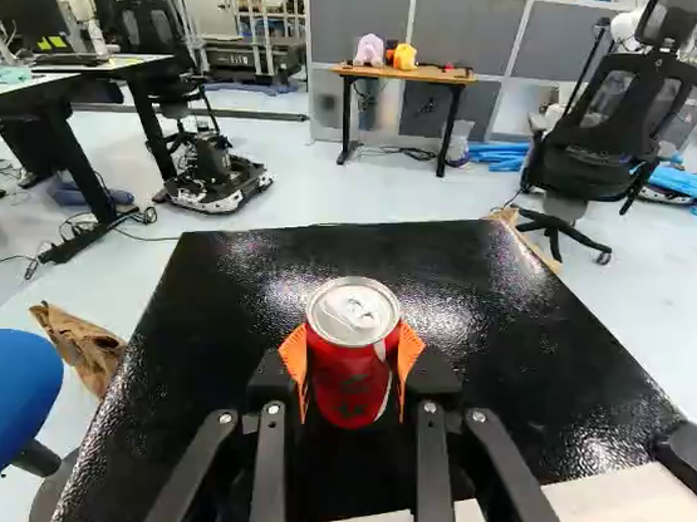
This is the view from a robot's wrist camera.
Measured from the camera, is pixel x=232, y=159 farther than the red can at pixel x=351, y=374? Answer: Yes
I'd like the distance from the camera to pixel x=281, y=488. Answer: 90 millimetres
What's nearer the camera in this picture, pixel x=161, y=215 or pixel x=221, y=275? Answer: Pixel x=221, y=275
Estimate the distance between the camera and pixel x=116, y=479. Answer: 179 millimetres
Work out how far pixel x=666, y=92 is from the camera's viewpoint. Answer: 1207 millimetres
For this image, determine the depth of pixel x=265, y=404. Answer: 122 millimetres
